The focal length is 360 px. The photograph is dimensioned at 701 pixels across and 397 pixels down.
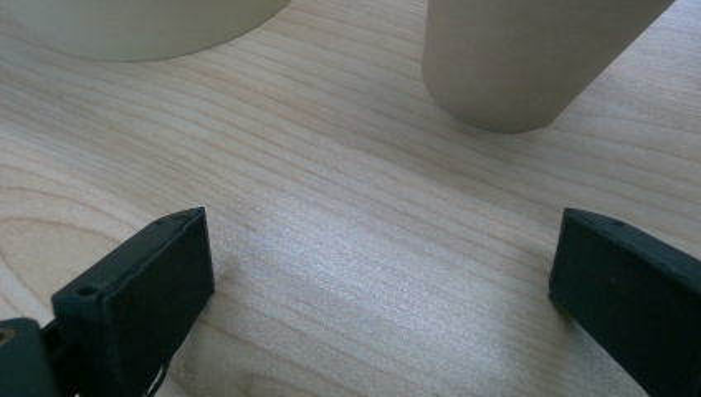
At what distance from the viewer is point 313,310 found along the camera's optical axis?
0.096 meters

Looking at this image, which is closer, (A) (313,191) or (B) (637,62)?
(A) (313,191)

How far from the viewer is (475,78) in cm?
10.3

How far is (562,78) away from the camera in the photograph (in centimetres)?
9.5

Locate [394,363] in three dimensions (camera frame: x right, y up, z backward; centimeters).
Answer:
(1.1, -4.1, -9.0)

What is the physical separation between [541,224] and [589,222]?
0.109 feet

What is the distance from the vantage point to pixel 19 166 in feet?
0.381

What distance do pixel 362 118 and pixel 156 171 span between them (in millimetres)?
70

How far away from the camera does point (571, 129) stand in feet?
0.395

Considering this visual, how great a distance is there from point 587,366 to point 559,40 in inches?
3.14

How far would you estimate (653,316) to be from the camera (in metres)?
0.061

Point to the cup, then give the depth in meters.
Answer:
(529, 57), 0.089 meters

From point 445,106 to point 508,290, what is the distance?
0.203 feet

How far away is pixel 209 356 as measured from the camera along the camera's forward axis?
9.2cm

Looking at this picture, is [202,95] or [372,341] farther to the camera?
[202,95]

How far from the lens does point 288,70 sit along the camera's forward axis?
134mm

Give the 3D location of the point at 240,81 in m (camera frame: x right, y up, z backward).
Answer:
(-0.040, 0.043, -0.131)
